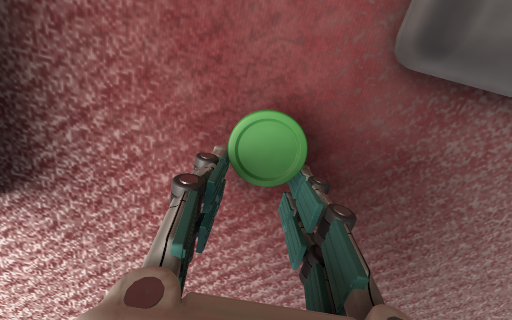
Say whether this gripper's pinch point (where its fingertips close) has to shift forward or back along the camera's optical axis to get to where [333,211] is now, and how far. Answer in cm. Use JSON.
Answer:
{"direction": "back", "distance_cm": 5.0}

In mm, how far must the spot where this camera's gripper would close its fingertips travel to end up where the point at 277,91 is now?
84

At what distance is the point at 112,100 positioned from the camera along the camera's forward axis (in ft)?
0.547

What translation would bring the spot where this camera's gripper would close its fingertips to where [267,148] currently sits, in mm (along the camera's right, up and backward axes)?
(7, 32, 12)

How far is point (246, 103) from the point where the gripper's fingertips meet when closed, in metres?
0.075

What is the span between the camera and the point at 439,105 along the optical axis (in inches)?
6.59

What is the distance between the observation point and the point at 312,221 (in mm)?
106

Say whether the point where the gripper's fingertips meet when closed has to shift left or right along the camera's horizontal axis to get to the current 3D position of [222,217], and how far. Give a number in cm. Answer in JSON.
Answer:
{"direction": "left", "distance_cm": 3.5}

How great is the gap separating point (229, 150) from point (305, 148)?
5.1cm

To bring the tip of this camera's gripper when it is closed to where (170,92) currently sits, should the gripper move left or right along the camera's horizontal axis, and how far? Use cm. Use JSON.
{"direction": "left", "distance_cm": 7.1}

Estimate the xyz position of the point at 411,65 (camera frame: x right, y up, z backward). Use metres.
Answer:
(0.107, 0.065, -0.136)

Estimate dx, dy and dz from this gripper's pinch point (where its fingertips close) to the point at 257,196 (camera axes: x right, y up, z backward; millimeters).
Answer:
(1, -13, -52)

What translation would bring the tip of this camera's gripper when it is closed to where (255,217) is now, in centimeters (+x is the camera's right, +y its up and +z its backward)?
(-0.1, -3.6, -6.0)

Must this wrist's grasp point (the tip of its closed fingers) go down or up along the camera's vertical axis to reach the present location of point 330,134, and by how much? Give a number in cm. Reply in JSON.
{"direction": "up", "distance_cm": 4.7}

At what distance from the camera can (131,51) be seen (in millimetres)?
154

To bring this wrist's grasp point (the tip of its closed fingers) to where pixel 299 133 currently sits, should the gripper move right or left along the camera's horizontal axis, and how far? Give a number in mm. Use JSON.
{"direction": "right", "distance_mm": 28}

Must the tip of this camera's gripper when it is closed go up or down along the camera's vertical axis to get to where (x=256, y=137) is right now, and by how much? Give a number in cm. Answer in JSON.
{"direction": "up", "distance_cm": 3.9}

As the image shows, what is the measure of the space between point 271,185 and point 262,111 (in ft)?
0.172

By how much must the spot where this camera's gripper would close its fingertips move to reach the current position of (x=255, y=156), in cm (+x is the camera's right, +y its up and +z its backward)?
(-0.1, 2.6, 1.0)

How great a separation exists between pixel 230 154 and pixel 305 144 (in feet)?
0.167
